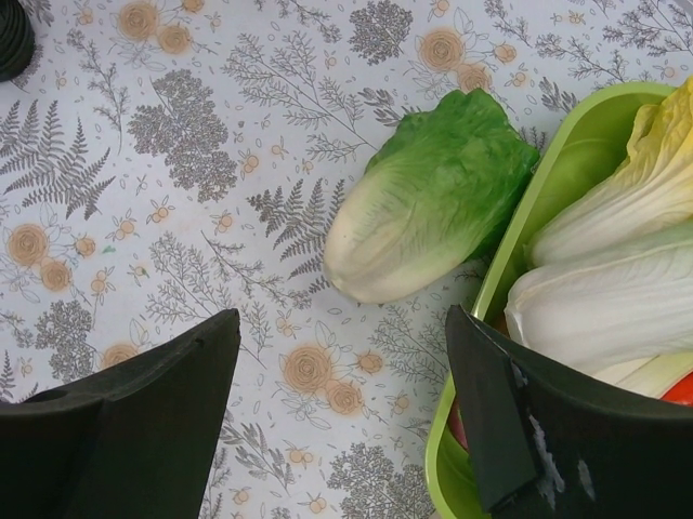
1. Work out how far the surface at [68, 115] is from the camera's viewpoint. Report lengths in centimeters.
Roughly 40.1 centimeters
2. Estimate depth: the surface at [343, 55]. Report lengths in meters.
Roughly 0.391 meters
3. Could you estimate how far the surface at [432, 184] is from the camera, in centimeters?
Roughly 28.4 centimeters
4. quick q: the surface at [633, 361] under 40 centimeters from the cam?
Yes
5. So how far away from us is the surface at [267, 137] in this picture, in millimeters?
Roughly 391 millimeters
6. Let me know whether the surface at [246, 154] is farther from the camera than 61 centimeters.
No
